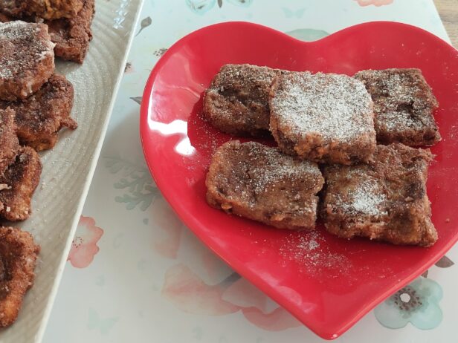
**I want to know how far the spot at pixel [133, 168] is from the camera. Measure in centimeters. Digits only.**
42.4

**I want to know how far the stack of fried squares at [326, 151] is from the camera. Measure in centimeters. Digits only.**
37.2

**I want to know how far the spot at pixel [264, 122] is from the camera. Measure in centimeters. Digits only.**
40.4

